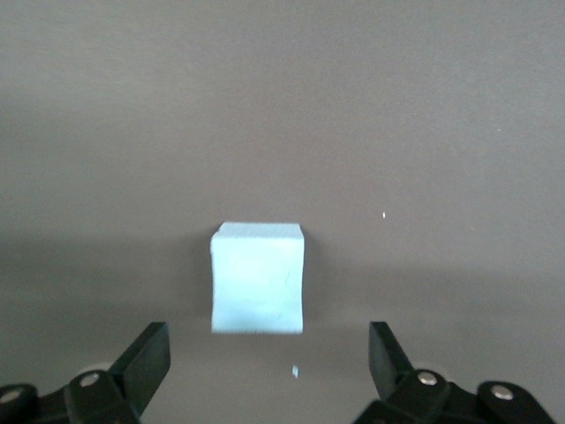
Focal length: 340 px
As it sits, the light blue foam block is 5.8 centimetres tall.
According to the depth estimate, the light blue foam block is 21.4 centimetres from the camera.
